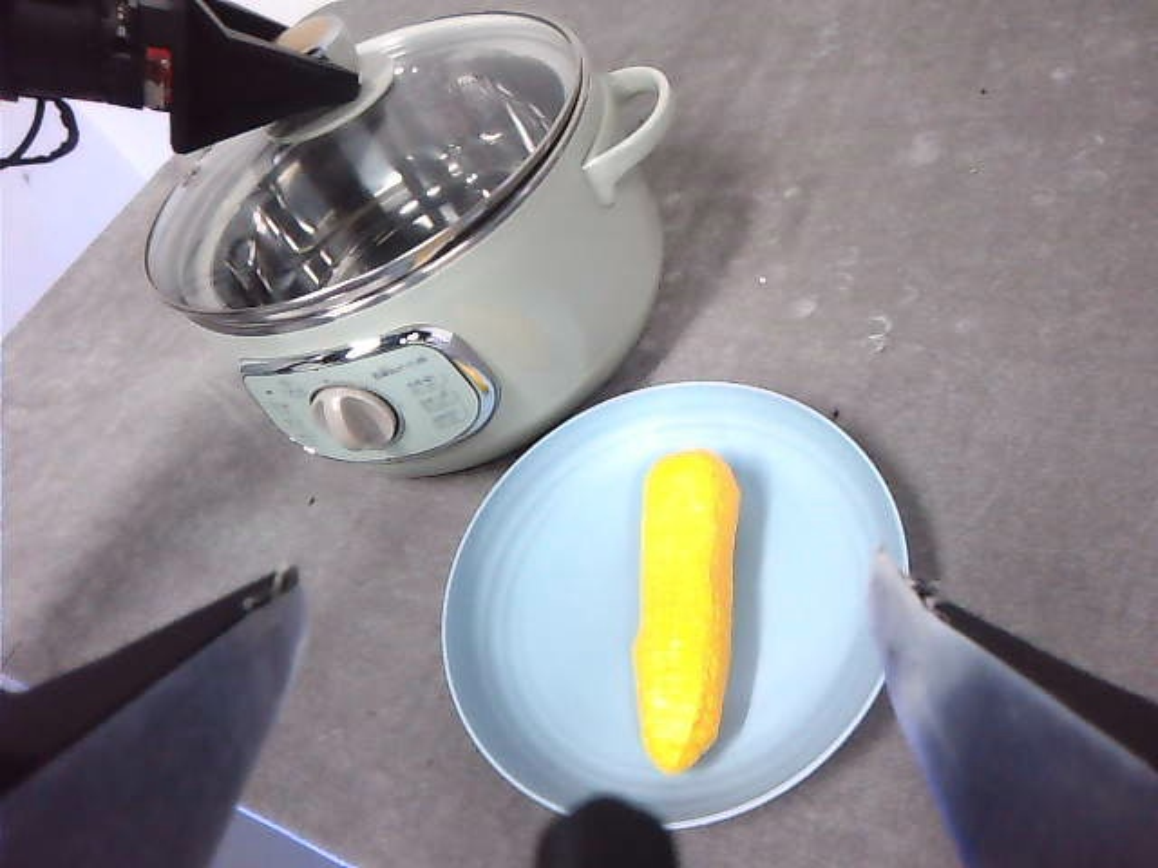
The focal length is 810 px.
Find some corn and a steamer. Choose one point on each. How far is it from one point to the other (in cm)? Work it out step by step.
Corn: pixel (686, 606), depth ≈ 31.4 cm
Steamer: pixel (491, 308), depth ≈ 35.5 cm
Offset across the image ≈ 14.6 cm
Depth offset = 35.5 - 31.4 = 4.1 cm
Total distance = √(offset across the image² + depth offset²) = √(14.6² + 4.1²) = 15.2 cm
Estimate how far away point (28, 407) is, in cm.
66.8
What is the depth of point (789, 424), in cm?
37.0
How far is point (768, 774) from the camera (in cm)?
6.2
